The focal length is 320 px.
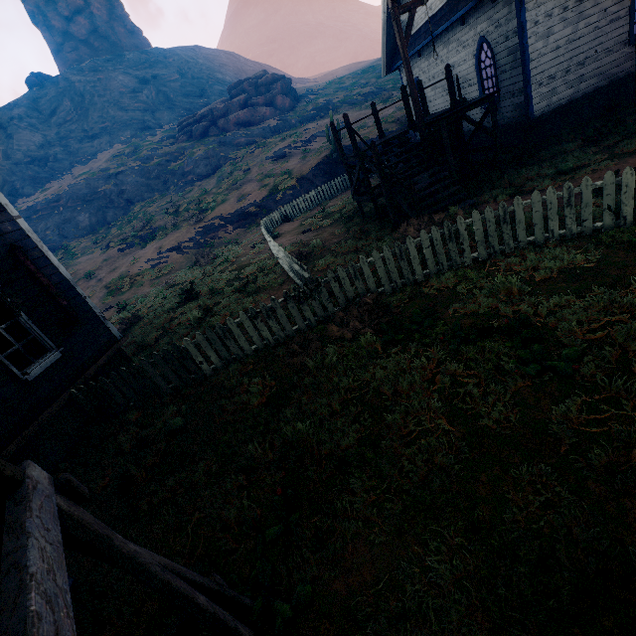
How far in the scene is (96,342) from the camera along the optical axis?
783 centimetres

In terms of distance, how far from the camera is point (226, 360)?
6.93 meters

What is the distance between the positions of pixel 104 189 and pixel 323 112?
29.0 m

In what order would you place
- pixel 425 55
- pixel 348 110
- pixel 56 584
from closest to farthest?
pixel 56 584
pixel 425 55
pixel 348 110

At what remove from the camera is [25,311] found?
6527 millimetres

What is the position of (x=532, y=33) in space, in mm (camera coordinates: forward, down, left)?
(9977, -8932, -6719)

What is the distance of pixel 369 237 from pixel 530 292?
619 centimetres

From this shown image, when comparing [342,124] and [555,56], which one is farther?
[342,124]

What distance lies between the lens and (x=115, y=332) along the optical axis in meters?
8.40

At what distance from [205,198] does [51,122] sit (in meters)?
45.5

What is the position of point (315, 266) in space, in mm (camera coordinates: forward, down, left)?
(10336, -1663, 81)

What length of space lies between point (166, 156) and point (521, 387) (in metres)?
48.2

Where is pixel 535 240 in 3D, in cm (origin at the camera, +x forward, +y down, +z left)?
(607, -147, -414)

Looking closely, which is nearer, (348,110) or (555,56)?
(555,56)

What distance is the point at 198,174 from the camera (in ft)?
120

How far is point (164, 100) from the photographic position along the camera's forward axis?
182ft

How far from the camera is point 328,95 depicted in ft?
159

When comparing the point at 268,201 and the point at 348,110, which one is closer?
the point at 268,201

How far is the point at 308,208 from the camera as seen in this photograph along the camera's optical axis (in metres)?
20.0

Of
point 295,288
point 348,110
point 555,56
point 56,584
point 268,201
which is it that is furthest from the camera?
point 348,110

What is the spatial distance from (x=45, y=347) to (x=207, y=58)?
268 feet

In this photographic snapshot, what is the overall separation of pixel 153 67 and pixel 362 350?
77.8m

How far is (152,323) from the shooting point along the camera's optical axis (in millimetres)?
12484
